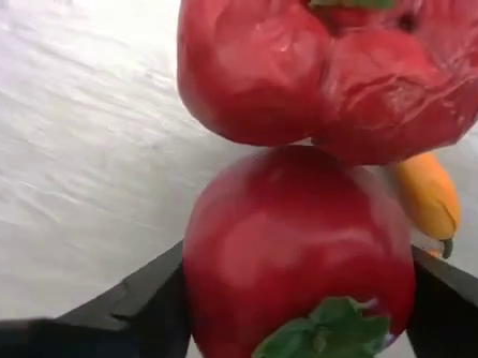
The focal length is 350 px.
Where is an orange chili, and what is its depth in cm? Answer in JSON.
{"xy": [429, 198], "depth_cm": 11.9}
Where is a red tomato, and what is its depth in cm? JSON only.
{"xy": [295, 269], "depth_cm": 7.6}
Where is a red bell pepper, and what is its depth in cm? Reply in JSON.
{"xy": [354, 64], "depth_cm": 5.7}
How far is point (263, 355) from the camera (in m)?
0.077
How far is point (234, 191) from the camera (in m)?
0.086
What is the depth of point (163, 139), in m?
0.129
